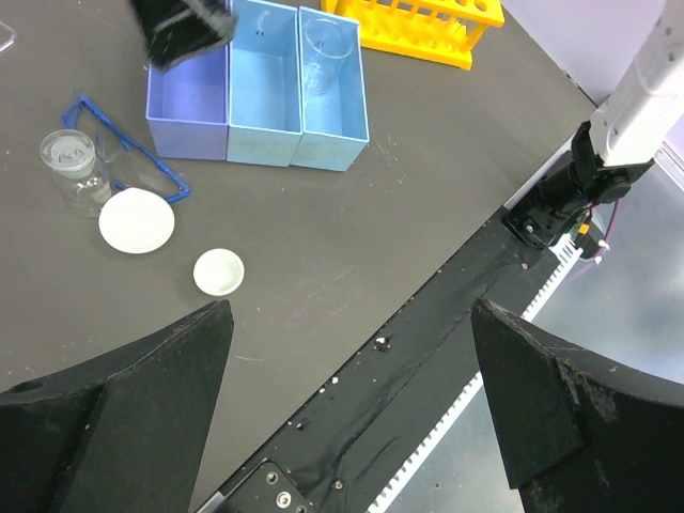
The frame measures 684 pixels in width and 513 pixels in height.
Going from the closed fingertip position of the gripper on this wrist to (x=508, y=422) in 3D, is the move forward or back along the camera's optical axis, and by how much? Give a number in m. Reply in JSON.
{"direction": "back", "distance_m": 0.036}

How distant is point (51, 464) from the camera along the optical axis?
0.063 m

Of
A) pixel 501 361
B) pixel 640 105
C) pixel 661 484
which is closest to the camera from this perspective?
pixel 661 484

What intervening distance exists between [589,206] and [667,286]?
0.199 m

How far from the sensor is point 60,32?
0.458 m

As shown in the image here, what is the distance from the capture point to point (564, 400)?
83mm

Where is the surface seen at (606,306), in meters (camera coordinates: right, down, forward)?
(0.361, 0.068, 0.577)

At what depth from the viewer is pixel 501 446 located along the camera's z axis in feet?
0.390

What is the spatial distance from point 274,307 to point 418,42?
446 mm

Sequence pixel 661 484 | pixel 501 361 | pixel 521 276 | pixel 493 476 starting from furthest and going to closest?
1. pixel 521 276
2. pixel 493 476
3. pixel 501 361
4. pixel 661 484

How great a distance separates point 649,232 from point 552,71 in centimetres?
31.4

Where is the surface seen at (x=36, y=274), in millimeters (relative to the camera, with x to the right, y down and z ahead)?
(-285, 16, 378)

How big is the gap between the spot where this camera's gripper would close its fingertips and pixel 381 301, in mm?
331

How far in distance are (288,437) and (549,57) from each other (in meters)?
0.743

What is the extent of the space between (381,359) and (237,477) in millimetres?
180

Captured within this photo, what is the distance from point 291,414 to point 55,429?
369mm

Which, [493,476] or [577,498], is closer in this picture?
[577,498]

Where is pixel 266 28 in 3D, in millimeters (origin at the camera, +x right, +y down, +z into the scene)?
(-95, -269, 487)

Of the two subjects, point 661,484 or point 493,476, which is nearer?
point 661,484

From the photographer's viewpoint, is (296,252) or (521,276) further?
(521,276)

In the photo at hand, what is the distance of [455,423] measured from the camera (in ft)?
1.492

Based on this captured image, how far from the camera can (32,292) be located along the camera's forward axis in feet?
1.223

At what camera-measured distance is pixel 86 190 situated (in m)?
0.376

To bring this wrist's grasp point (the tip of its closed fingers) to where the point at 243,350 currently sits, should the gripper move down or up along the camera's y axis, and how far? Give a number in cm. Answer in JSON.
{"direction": "down", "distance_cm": 7.3}

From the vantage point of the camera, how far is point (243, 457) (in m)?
0.384

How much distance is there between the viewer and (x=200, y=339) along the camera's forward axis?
0.393 feet

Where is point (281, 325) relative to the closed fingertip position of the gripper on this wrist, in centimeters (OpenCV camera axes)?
(-6.9, 5.2, 28.4)
